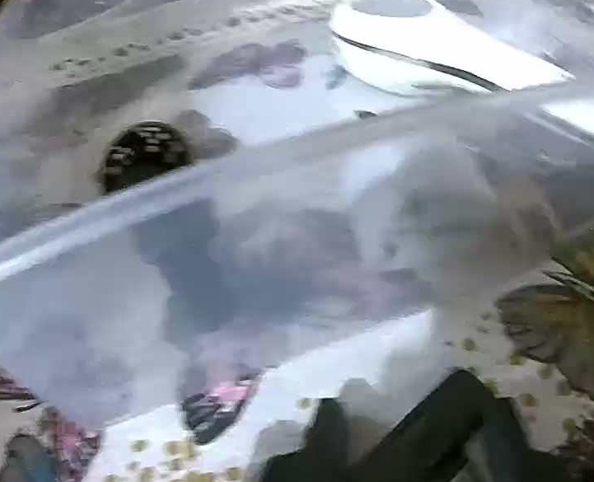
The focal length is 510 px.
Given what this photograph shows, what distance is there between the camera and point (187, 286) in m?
0.10

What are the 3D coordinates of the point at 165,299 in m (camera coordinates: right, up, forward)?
(-0.027, -0.011, 0.098)

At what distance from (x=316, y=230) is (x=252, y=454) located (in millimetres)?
62

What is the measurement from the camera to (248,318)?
0.11 meters

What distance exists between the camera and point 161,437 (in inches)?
4.92

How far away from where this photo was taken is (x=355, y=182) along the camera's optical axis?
9.0cm

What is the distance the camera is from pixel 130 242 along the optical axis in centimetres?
8.2

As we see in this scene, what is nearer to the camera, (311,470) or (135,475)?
(311,470)

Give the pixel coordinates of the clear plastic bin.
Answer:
[335,149]

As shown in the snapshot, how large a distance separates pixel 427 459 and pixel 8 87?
0.24 m

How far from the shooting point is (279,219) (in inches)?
3.61

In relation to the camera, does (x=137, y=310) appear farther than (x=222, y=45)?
No

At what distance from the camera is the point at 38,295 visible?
0.08 meters

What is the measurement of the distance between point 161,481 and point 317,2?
0.24m

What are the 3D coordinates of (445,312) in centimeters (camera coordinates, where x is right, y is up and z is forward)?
(4.3, -2.1, 14.1)

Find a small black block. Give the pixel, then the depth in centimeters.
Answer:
[413, 453], 11.3 centimeters

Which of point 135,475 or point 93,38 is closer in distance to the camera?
point 135,475

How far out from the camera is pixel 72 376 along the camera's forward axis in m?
0.11

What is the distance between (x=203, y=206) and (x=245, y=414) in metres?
0.07
